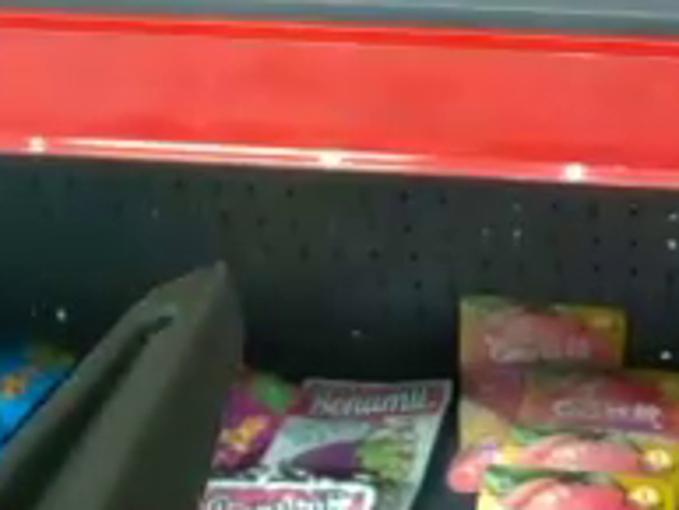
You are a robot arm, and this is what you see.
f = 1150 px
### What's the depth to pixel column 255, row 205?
~77.0 cm

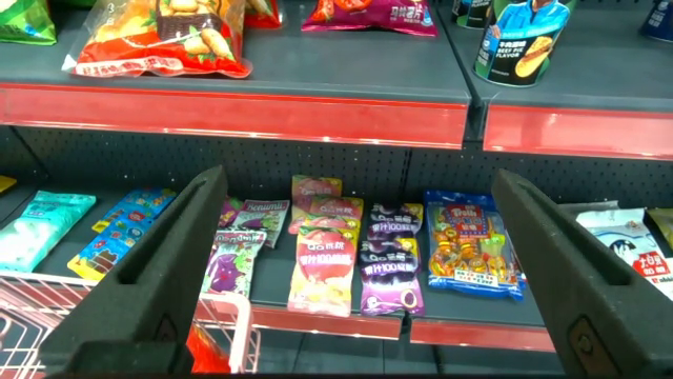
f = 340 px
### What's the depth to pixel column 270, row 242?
~68.3 cm

